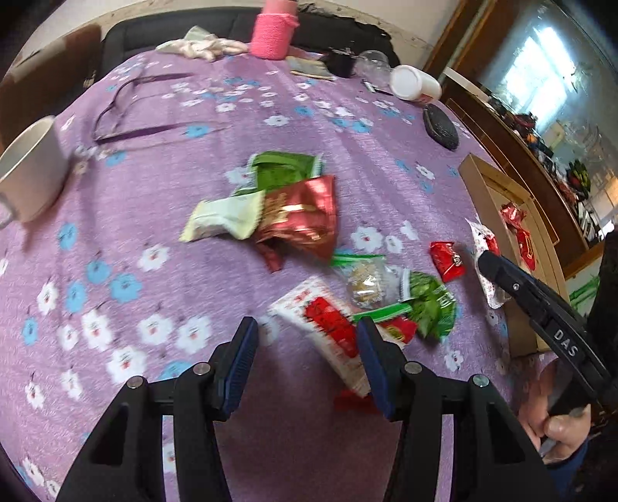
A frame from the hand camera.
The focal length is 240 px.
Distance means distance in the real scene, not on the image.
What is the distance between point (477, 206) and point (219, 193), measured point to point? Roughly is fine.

Roughly 13 inches in a straight line.

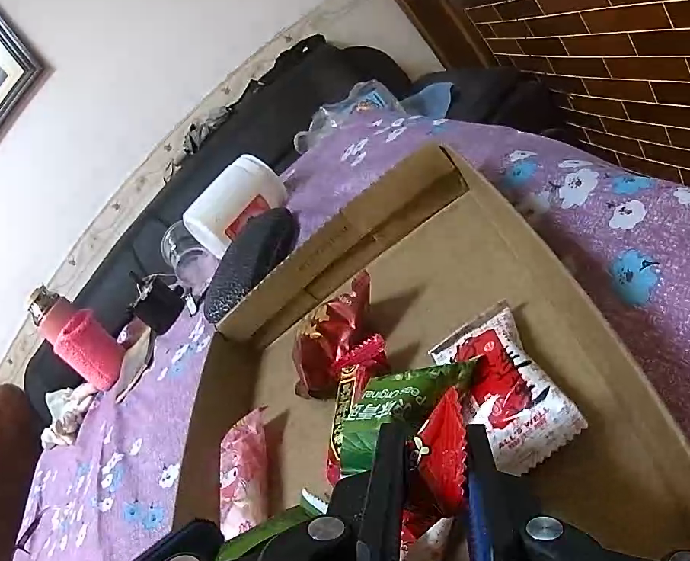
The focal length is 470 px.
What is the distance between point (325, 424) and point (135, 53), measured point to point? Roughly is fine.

Roughly 69 inches in a straight line.

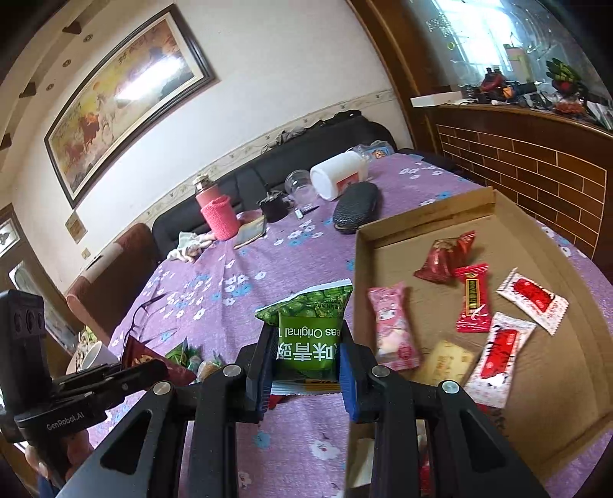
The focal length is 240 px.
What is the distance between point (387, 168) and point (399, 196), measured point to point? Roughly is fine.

Roughly 7 inches in a straight line.

